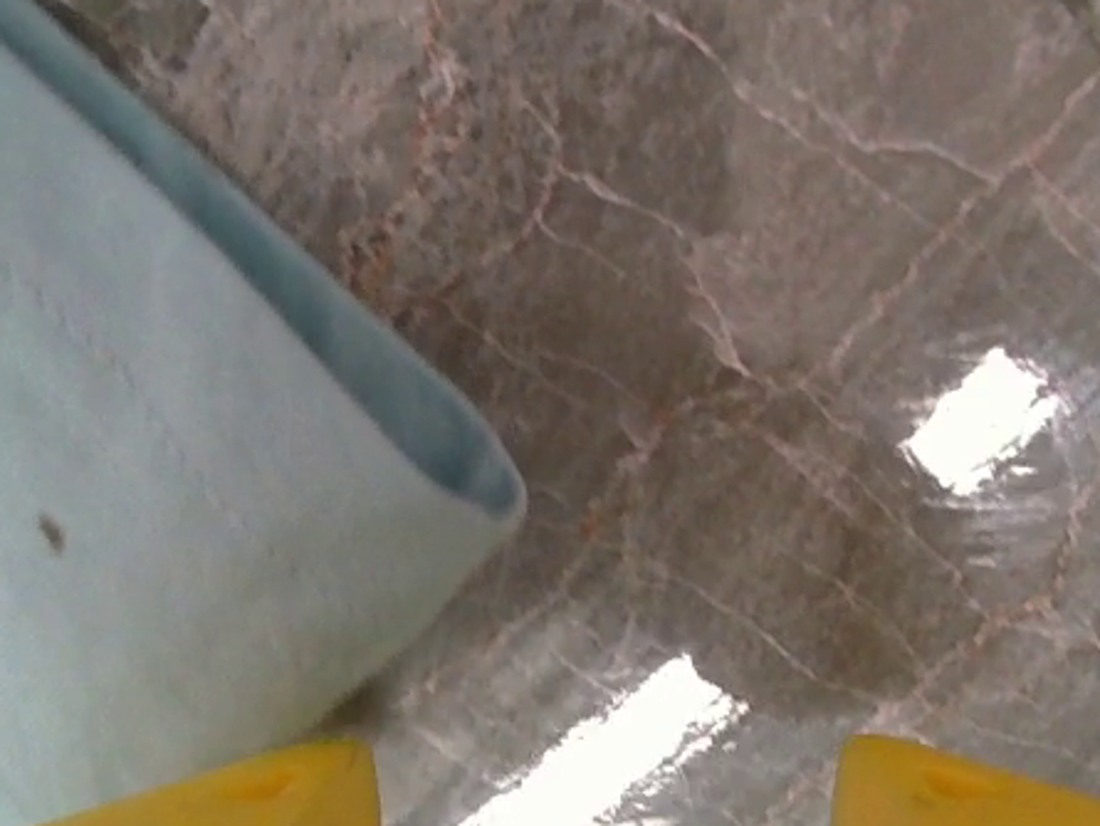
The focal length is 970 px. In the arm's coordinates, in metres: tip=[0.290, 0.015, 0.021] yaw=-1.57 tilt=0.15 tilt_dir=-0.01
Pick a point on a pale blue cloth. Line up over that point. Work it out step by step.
Pale blue cloth: at (139, 495)
Where the gripper would land: (606, 727)
Error right in the picture ≈ -0.044 m
Error up in the picture ≈ 0.028 m
Picture right, in the arm's axes = (cos(yaw), sin(yaw)) = (cos(-1.57), sin(-1.57)) = (0.001, -1.000)
Picture up, in the arm's axes = (-sin(yaw), cos(yaw)) = (1.000, 0.001)
Move = error right · picture right + error up · picture up = -0.044 · (0.001, -1.000) + 0.028 · (1.000, 0.001) = (0.028, 0.044) m
Target = tip + move = (0.290, 0.015) + (0.028, 0.044) = (0.318, 0.059) m
Distance to move = √(0.028² + 0.044²) = 0.052 m
Lined up before the move (within 0.02 m)? 0.052 ≥ 0.02, so no
